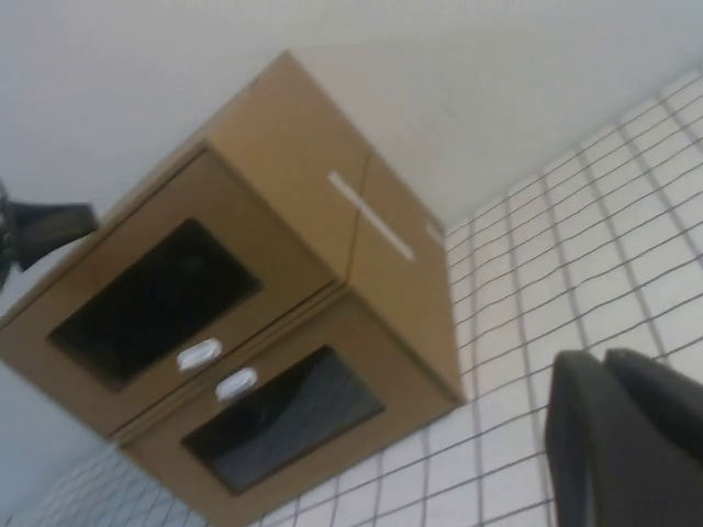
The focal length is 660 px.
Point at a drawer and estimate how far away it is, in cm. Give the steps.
Location: (203, 264)
Edges: (101, 241), (207, 362)
Size in the image = sqrt((207 - 101)**2 + (362 - 241)**2) = 161 px
Actual size ~ 11.9 cm
Distance = focal length * actual size / size in the image = 660 * 11.9 / 161 = 48.8 cm
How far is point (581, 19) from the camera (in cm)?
66.2
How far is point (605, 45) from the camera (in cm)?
67.6
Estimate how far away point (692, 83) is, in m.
0.659
